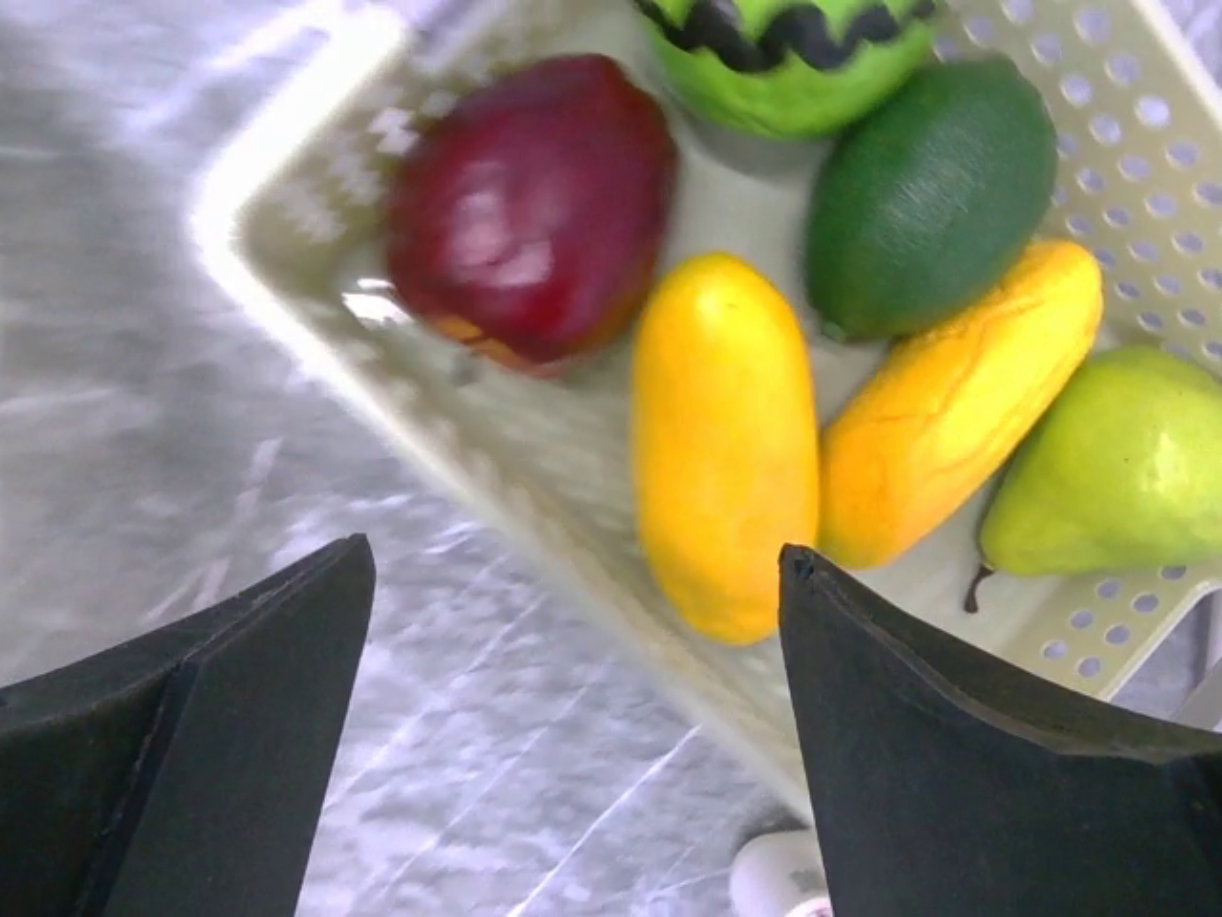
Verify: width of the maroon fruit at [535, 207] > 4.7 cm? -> yes
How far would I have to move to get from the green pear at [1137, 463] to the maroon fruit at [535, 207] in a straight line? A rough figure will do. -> ~20 cm
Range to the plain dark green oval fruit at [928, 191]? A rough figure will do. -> ~22 cm
